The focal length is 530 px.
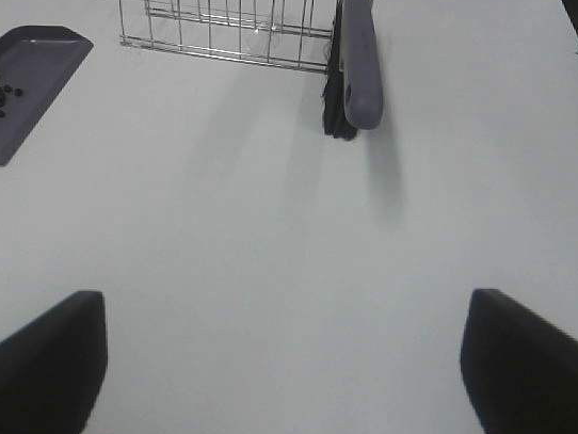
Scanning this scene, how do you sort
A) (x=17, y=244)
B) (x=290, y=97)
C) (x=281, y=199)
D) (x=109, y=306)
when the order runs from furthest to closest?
(x=290, y=97)
(x=281, y=199)
(x=17, y=244)
(x=109, y=306)

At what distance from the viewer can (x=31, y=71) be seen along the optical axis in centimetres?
58.6

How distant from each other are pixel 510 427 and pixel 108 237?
1.305 ft

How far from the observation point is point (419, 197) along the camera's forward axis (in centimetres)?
50.1

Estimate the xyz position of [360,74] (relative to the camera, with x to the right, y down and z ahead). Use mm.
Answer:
(57, -114, 419)

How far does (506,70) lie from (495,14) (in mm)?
145

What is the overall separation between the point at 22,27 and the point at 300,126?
0.356 m

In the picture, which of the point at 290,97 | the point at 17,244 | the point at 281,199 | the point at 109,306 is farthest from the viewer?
the point at 290,97

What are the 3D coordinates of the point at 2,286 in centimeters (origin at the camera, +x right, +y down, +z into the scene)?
(-21.6, 5.2, 40.9)

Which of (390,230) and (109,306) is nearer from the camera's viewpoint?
(109,306)

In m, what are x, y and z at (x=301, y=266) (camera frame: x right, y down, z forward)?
(0.010, 0.040, 0.440)

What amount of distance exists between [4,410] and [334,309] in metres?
0.352

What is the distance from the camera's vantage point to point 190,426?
35.1 centimetres

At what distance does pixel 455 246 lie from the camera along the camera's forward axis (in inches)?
18.25

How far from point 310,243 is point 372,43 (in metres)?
0.185

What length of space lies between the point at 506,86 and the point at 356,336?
0.392 meters

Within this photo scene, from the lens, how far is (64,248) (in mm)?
436

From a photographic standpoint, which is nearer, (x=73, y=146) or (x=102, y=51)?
(x=73, y=146)

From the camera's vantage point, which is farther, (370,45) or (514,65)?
(514,65)

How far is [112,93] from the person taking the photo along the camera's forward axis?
577 millimetres

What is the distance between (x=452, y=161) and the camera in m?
0.538

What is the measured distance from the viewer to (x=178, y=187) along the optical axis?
49.1 cm

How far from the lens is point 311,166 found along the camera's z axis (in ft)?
1.707
